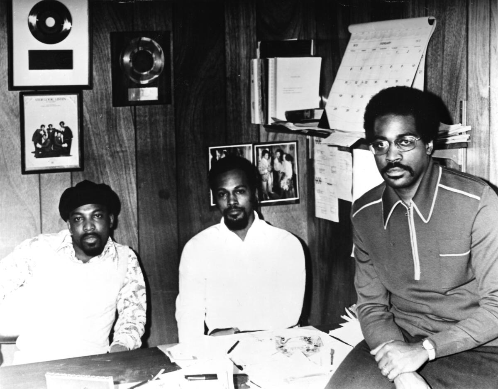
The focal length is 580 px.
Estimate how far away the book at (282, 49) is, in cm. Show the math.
Opposite edges: (257, 49), (314, 47)
True span ≈ 27.0 cm
Span in pixels = √((314 − 257)² + (49 − 47)²) = 57 px
Distance = focal length × true span ÷ span in pixels = 580 × 27.0 ÷ 57 = 274.7 cm
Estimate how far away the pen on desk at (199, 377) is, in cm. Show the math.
Opposite edges: (185, 378), (217, 376)
True span ≈ 8.7 cm
Span in pixels = √((217 − 185)² + (378 − 376)²) = 32 px
Distance = focal length × true span ÷ span in pixels = 580 × 8.7 ÷ 32 = 157.7 cm
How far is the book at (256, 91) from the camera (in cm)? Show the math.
Opposite edges: (255, 58), (256, 124)
True span ≈ 31.0 cm
Span in pixels = √((256 − 255)² + (124 − 58)²) = 66 px
Distance = focal length × true span ÷ span in pixels = 580 × 31.0 ÷ 66 = 272.4 cm
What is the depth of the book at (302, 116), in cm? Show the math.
Opposite edges: (284, 114), (323, 111)
True span ≈ 18.1 cm
Span in pixels = √((323 − 284)² + (114 − 111)²) = 39 px
Distance = focal length × true span ÷ span in pixels = 580 × 18.1 ÷ 39 = 269.2 cm
